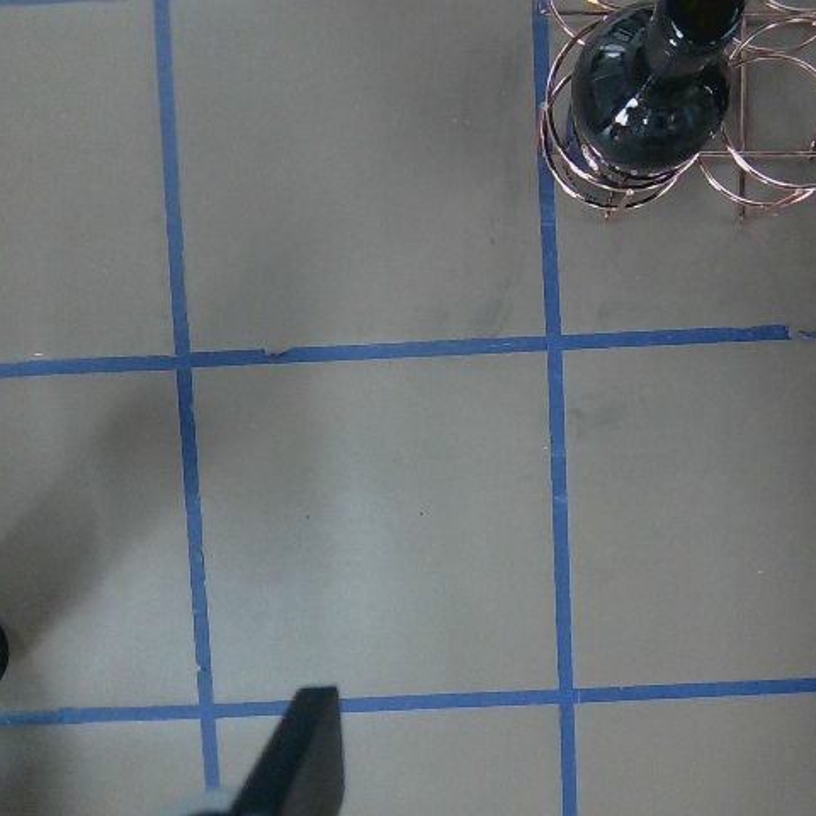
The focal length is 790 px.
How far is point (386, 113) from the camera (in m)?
0.503
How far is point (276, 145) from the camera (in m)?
0.505
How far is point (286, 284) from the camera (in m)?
0.511
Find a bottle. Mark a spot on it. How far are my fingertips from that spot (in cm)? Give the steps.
Where the fingertips would meet: pixel (576, 698), depth ~ 16.0 cm
Bottle: pixel (621, 102), depth ~ 32.9 cm
Ahead = object depth - fingertip depth = 32.9 - 16.0 = 16.9 cm
Right of the fingertips ~ 3.0 cm
Down from the fingertips ~ -18.6 cm
Straight-line distance = sqrt(ahead**2 + right**2 + down**2) = sqrt(16.9**2 + 3.0**2 + (-18.6)**2) = 25.3 cm
